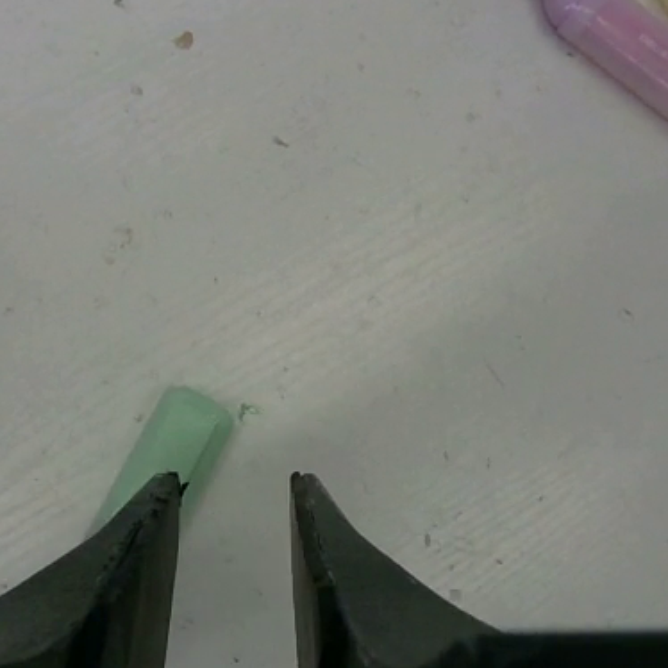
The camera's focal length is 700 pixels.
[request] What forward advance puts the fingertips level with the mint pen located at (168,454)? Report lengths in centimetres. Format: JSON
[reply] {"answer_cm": 4.1}
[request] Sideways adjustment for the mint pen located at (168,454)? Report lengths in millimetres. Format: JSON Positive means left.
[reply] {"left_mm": 26}
